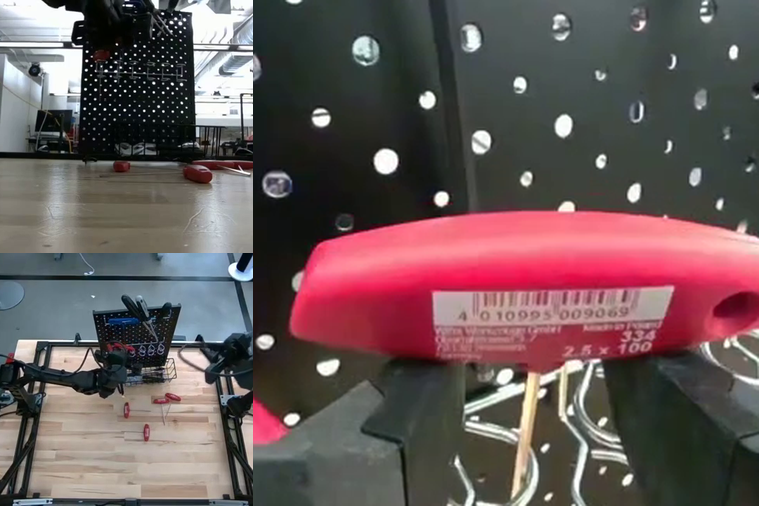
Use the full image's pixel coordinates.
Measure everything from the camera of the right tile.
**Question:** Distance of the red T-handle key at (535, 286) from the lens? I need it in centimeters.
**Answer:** 7.9 centimeters.

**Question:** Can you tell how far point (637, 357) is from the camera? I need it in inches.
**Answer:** 3.4 inches.

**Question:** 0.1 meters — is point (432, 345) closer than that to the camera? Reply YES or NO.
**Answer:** YES.

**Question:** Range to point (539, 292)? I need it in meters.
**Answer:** 0.080 meters.

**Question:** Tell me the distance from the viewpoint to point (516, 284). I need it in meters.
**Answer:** 0.079 meters.

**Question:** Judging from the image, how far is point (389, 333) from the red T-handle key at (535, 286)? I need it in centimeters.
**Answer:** 2.6 centimeters.

